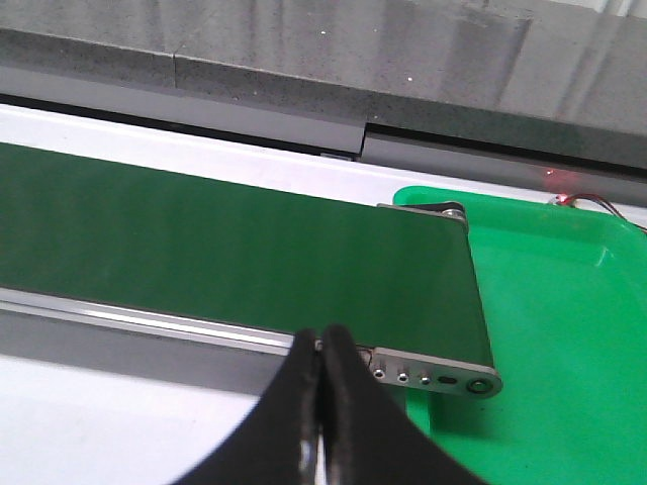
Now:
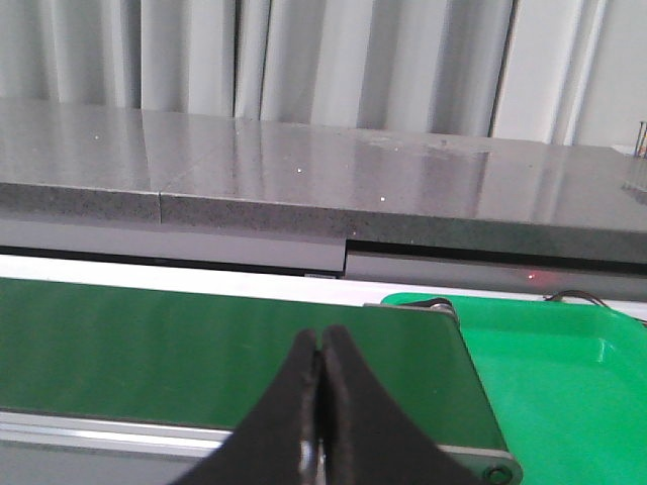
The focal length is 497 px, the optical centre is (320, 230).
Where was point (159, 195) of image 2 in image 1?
[173, 57]
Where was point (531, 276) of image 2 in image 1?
[549, 172]
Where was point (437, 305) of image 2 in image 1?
[449, 210]
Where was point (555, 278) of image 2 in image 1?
[573, 176]
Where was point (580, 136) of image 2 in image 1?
[637, 6]
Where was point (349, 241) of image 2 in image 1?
[369, 125]
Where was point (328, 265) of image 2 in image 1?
[344, 146]
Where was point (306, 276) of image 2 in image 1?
[322, 155]
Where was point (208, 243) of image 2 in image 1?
[224, 112]
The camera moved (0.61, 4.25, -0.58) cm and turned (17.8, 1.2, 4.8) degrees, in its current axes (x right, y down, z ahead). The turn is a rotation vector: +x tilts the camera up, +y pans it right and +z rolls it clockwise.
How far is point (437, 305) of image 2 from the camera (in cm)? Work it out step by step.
Match in image 1: (449, 210)
Lens distortion: small
Without the rotation = (449, 210) rotated by (-17.8, -1.2, -4.8) degrees = (446, 356)
Parallax in y = 356 − 305 = 51 px
Pixels from centre = 356 − 230 = 126 px
Depth = (focal length × move down − pixels from centre × move ahead) / parallax = (497 × 4.25 − 126 × (-0.58)) / 51 = (2112.25 − (-73.08)) / 51 = 2185.33 / 51 = 42.8 cm
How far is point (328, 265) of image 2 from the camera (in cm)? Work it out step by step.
Match in image 1: (344, 146)
Lens distortion: small
Without the rotation = (344, 146) rotated by (-17.8, -1.2, -4.8) degrees = (333, 300)
Parallax in y = 300 − 265 = 35 px
Pixels from centre = 300 − 230 = 70 px
Depth = (focal length × move down − pixels from centre × move ahead) / parallax = (497 × 4.25 − 70 × (-0.58)) / 35 = (2112.25 − (-40.6)) / 35 = 2152.85 / 35 = 61.5 cm
